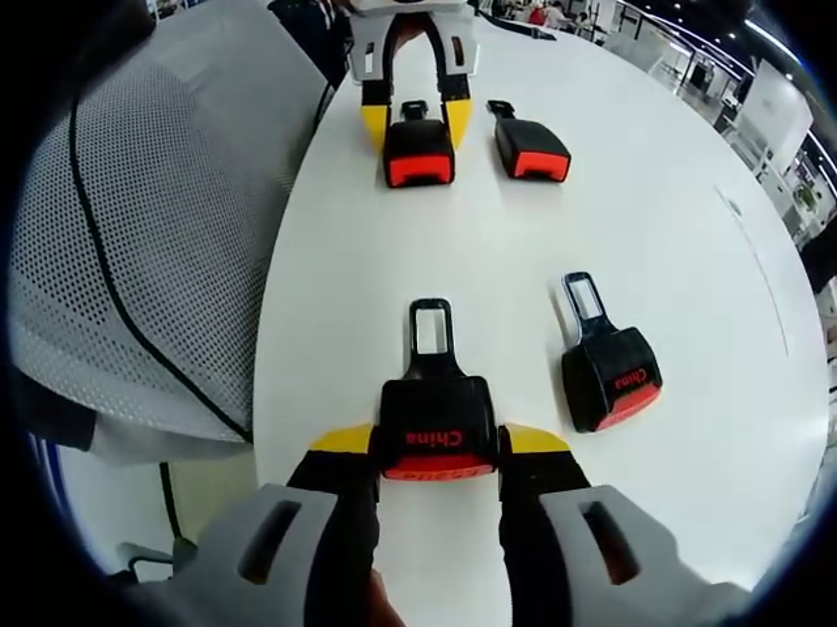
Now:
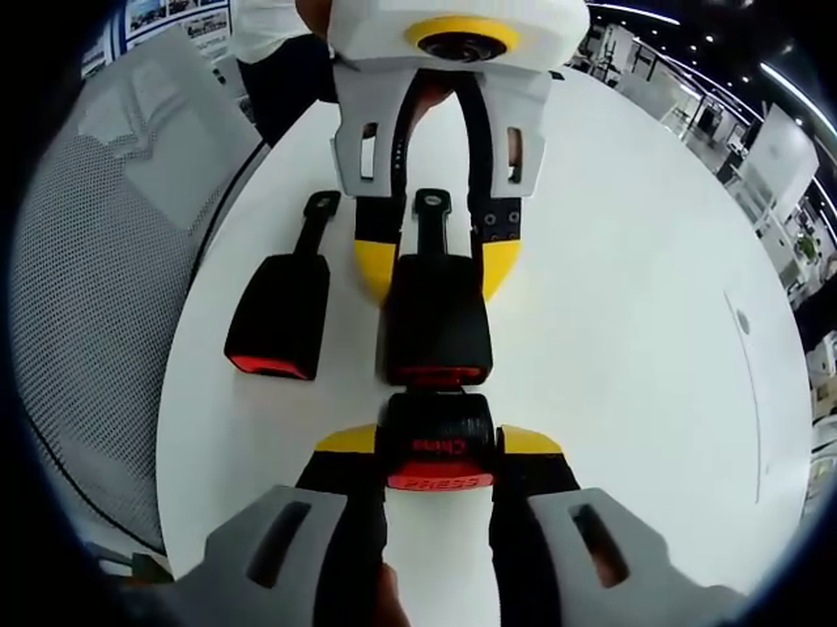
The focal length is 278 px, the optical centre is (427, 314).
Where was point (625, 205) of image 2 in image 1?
[620, 124]
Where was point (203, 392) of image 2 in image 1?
[339, 214]
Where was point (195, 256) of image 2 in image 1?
[292, 152]
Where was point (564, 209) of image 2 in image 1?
[577, 120]
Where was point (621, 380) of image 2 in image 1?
[643, 208]
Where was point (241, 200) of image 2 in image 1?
[327, 117]
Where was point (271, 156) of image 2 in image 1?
[337, 93]
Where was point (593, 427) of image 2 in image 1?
[635, 226]
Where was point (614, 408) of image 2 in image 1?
[644, 220]
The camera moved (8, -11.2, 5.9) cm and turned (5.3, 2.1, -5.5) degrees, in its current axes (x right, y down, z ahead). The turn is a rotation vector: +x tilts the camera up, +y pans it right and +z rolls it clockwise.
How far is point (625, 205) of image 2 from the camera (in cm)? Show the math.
Same point in image 1: (620, 124)
Lens distortion: too large to triangulate
Depth by eye ≈ 25.7 cm
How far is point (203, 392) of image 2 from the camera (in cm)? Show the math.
Same point in image 1: (339, 214)
Lens distortion: too large to triangulate
Depth by eye ≈ 13.0 cm
